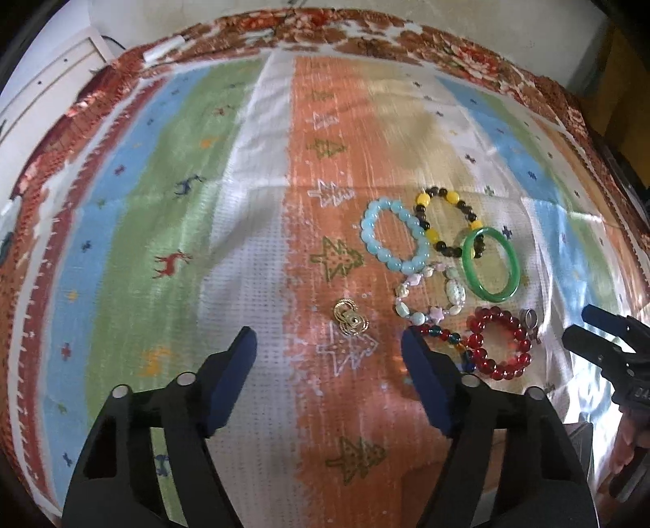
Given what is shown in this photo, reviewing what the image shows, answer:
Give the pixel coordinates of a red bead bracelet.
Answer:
(500, 343)

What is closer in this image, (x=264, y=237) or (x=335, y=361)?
(x=335, y=361)

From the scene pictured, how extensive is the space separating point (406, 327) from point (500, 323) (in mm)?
96

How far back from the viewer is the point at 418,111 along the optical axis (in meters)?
0.309

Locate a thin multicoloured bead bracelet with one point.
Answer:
(445,337)

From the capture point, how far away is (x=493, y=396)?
63 millimetres

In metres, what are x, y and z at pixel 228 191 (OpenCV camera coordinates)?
(-0.094, -0.071, 0.212)

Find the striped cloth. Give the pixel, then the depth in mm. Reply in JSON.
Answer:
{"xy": [163, 203], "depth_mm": 200}

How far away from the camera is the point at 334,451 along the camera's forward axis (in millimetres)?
130

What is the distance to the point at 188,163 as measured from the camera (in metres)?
0.226

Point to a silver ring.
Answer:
(530, 319)

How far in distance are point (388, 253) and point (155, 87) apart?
57.6cm

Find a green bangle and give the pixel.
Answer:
[492,264]

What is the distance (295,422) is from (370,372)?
0.198 feet

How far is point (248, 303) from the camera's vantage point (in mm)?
169

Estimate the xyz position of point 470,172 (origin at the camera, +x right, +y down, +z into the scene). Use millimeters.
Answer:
(173, -119, 256)

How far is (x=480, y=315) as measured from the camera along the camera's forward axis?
18.1cm

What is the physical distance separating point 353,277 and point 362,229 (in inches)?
1.78

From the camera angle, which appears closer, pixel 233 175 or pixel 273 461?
pixel 273 461

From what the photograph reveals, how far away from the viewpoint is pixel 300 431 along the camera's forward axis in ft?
0.442

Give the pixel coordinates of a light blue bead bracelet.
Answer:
(394, 240)

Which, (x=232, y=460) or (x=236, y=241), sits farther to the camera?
(x=236, y=241)

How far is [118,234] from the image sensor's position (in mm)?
182
